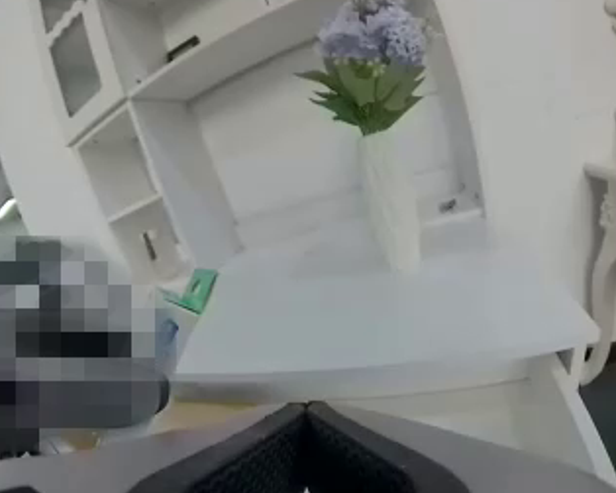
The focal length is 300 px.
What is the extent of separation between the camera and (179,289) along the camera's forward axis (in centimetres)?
77.6

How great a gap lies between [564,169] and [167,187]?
1051mm

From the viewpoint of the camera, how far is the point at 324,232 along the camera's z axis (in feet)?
2.670

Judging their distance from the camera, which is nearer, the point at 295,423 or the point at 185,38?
the point at 295,423

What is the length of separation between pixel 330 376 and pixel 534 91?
0.828 meters

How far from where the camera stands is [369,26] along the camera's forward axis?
288 mm

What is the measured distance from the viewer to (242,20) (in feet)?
1.663

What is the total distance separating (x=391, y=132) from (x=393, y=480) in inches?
16.67

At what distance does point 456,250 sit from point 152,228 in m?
0.786

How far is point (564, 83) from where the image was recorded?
1.853ft

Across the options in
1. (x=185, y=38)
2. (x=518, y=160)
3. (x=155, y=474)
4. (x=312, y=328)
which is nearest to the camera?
(x=155, y=474)

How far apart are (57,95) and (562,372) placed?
121.0 centimetres

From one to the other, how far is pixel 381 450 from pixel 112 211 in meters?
0.978

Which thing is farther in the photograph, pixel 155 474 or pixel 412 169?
pixel 412 169

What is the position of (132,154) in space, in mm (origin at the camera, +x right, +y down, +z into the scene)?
(-601, -318, 916)

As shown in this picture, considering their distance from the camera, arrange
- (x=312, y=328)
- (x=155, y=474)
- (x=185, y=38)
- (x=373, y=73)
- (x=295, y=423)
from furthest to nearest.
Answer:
1. (x=185, y=38)
2. (x=312, y=328)
3. (x=373, y=73)
4. (x=295, y=423)
5. (x=155, y=474)

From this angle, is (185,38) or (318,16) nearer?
(318,16)

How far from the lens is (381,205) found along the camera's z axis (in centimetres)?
42.0

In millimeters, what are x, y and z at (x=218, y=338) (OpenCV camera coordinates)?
(-140, 144, 444)

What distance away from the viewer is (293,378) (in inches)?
12.58

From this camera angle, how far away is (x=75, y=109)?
0.689 metres

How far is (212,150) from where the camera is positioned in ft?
2.888

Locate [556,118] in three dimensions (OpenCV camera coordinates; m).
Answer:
(0.645, -0.339, 0.604)
